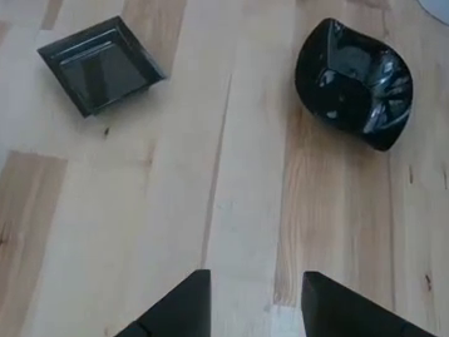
Operator: Is it true that the small square black plate near (102, 65) is anywhere but the right half of the image?
Robot: yes
Operator: If the small square black plate near (102, 65) is the target, which direction of camera turn would worsen the aim, left or right?
Robot: right
